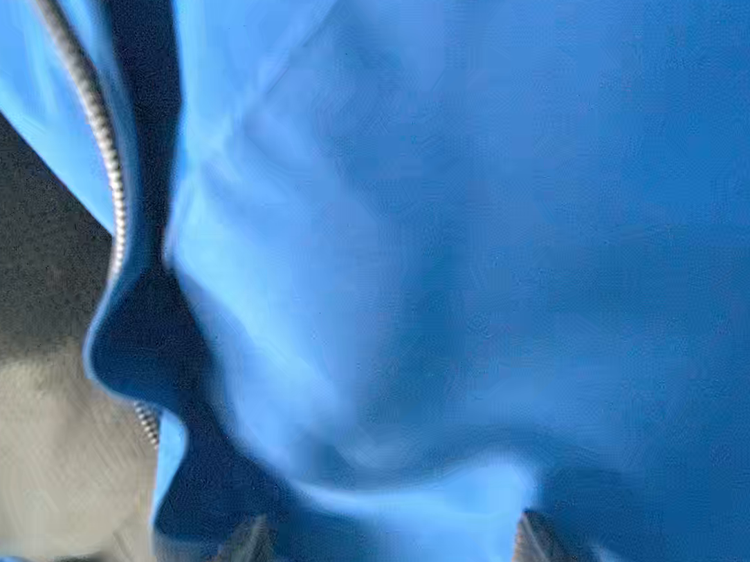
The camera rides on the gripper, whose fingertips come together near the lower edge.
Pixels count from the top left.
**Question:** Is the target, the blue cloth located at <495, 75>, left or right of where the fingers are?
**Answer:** Right

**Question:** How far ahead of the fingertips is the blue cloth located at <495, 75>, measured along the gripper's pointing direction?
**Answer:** 9 millimeters

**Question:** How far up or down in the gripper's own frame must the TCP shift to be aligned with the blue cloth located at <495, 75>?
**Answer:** Up: 81 millimeters

